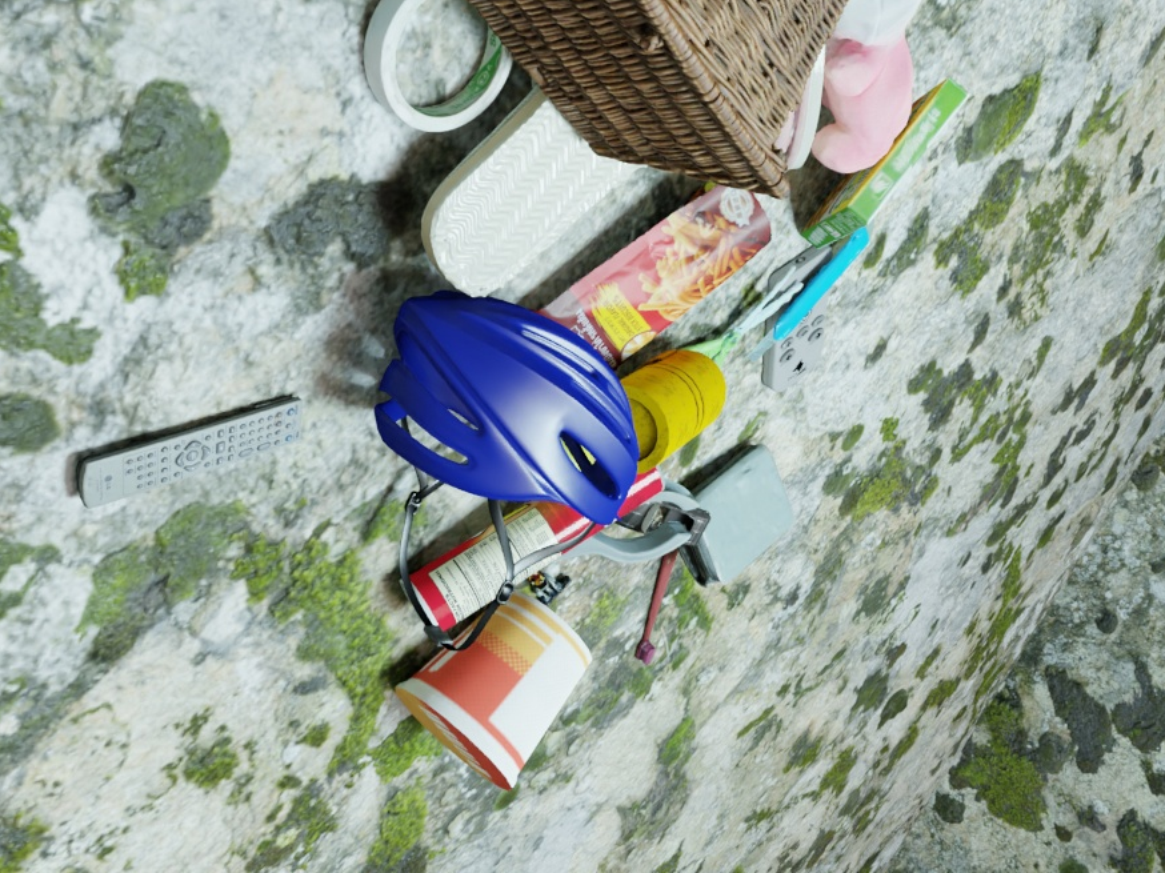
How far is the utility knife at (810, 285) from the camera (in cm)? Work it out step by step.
Edge pixels: (864, 227), (753, 358)
Real size across the line of sight ≈ 15.6 cm
Size in the image = √((864 − 753)² + (358 − 227)²) = 172 px
Focal length ≈ 1220 px
Distance from the camera = focal length × real size ÷ size in the image = 1220 × 15.6 ÷ 172 = 110.7 cm
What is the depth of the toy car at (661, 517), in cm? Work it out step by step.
Edge pixels: (620, 517), (704, 532)
Real size across the line of sight ≈ 7.8 cm
Size in the image = √((704 − 620)² + (532 − 517)²) = 85 px
Distance from the camera = focal length × real size ÷ size in the image = 1220 × 7.8 ÷ 85 = 112.0 cm
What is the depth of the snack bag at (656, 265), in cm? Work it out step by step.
Edge pixels: (577, 334), (757, 198)
Real size across the line of sight ≈ 17.3 cm
Size in the image = √((757 − 577)² + (334 − 198)²) = 226 px
Distance from the camera = focal length × real size ÷ size in the image = 1220 × 17.3 ÷ 226 = 93.4 cm
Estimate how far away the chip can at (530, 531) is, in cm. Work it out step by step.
Edge pixels: (424, 610), (656, 469)
Real size across the line of sight ≈ 21.2 cm
Size in the image = √((656 − 424)² + (610 − 469)²) = 271 px
Distance from the camera = focal length × real size ÷ size in the image = 1220 × 21.2 ÷ 271 = 95.4 cm
